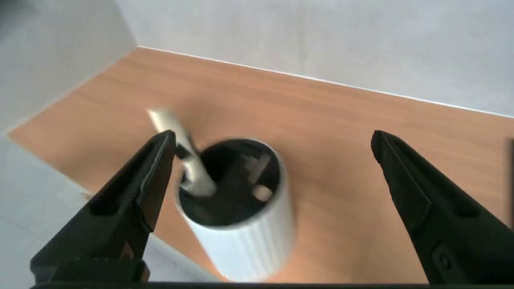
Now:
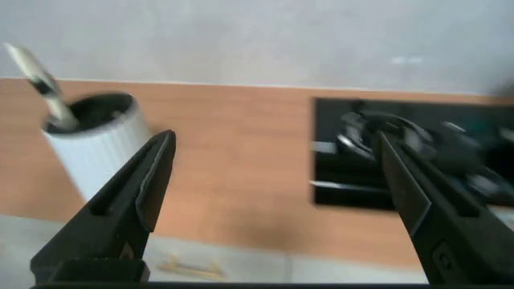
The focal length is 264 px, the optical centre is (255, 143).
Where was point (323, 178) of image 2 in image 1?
out of view
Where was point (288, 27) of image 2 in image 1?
[496, 46]
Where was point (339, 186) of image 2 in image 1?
out of view
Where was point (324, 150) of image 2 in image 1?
out of view
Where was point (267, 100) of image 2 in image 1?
[433, 148]
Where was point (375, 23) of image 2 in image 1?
out of view
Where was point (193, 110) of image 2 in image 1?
[332, 147]
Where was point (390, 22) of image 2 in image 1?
out of view
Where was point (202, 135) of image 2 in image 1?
[343, 191]
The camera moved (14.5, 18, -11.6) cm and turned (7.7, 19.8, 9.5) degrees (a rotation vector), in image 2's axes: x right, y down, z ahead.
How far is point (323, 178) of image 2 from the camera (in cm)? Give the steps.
In image 1: out of view, so can't triangulate
Depth by eye ≈ 55.4 cm
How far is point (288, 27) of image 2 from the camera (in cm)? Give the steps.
In image 1: (496, 46)
Lens distortion: small
With the camera's turn undone = (496, 46) rotated by (-7.7, -19.8, -9.5) degrees = (348, 76)
Shift in x = 348 − 288 = 60 px
Pixels from centre = 348 − 255 = 93 px
Depth = (focal length × move right − pixels from centre × move ahead) / shift = (264 × 14.5 − 93 × (-11.6)) / 60 = (3828 − (-1078.8)) / 60 = 4906.8 / 60 = 81.8 cm
